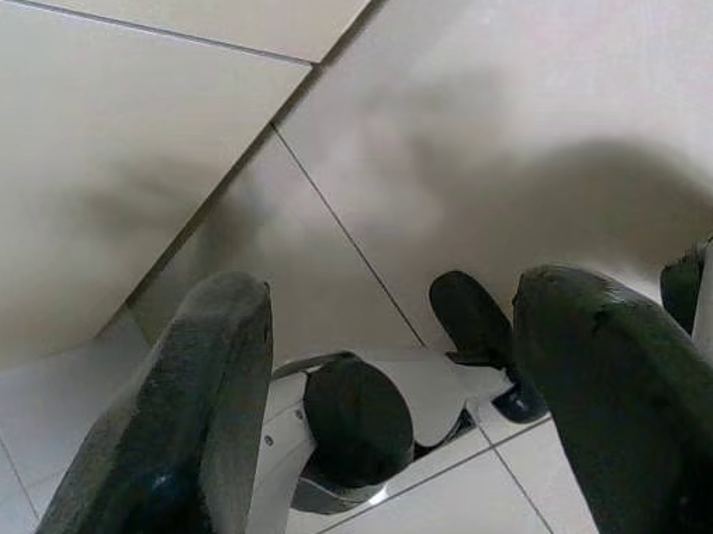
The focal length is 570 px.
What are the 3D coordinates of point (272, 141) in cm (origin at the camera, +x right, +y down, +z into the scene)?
(-12.2, -18.1, 81.2)

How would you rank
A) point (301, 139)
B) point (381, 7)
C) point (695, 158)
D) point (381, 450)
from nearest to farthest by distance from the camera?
1. point (381, 450)
2. point (695, 158)
3. point (381, 7)
4. point (301, 139)

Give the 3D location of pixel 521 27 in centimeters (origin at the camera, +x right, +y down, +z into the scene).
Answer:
(17.7, -25.7, 60.0)

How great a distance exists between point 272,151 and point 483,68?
330 millimetres

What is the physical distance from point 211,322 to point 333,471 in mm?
305

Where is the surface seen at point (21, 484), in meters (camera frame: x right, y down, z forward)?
(-0.484, 0.314, 0.831)

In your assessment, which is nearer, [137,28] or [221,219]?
[137,28]

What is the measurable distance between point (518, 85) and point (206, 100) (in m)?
0.337

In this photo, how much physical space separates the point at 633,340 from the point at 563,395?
2.2cm

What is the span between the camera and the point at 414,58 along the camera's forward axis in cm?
66.7

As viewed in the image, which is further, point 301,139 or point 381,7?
point 301,139

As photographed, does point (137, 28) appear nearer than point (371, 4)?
Yes

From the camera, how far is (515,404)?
2.133ft

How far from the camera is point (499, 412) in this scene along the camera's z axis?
0.677 metres

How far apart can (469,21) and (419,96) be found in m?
0.099

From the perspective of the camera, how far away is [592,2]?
0.572 metres

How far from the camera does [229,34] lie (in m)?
0.524

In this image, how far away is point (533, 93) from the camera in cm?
61.2

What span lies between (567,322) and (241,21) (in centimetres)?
51.2

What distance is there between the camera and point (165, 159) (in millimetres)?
646

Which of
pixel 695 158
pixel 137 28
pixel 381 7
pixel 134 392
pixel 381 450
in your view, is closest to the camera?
pixel 134 392

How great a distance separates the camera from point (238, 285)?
0.091 metres

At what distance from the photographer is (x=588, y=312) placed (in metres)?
0.079
